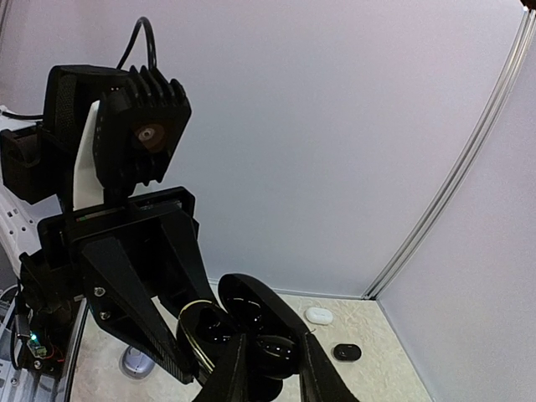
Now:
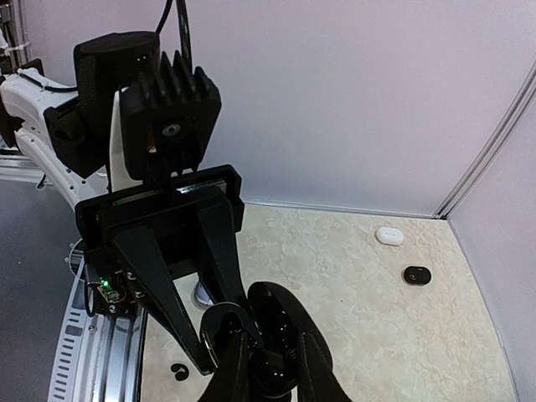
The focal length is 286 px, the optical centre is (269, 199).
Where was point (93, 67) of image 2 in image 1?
moved
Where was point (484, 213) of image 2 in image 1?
[413, 292]
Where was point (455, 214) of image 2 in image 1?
[384, 295]
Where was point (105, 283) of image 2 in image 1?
[33, 337]
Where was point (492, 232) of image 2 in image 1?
[422, 308]
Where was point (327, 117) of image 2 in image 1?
[263, 200]
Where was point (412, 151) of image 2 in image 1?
[342, 235]
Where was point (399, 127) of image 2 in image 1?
[331, 213]
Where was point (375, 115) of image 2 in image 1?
[309, 200]
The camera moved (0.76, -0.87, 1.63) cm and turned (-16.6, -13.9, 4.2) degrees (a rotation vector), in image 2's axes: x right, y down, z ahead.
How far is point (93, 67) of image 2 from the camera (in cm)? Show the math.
Same point in image 1: it moved, so can't triangulate
Estimated depth ≈ 14.6 cm
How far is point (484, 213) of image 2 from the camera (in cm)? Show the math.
Same point in image 1: (413, 292)
Lens distortion: too large to triangulate
Estimated depth ≈ 57.8 cm
